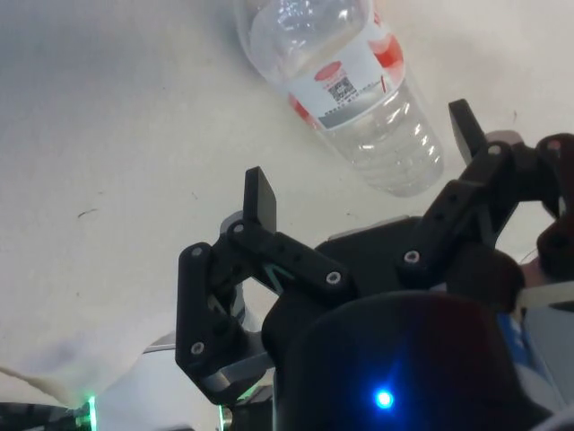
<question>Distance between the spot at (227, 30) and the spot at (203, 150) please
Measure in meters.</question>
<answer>Close to 0.098 m.</answer>
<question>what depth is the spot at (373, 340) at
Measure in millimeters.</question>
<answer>Estimated at 113 mm.</answer>
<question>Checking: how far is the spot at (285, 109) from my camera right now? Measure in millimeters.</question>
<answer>The depth is 362 mm.</answer>
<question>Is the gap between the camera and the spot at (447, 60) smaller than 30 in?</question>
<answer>yep</answer>
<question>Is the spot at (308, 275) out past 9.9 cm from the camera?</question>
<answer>yep</answer>
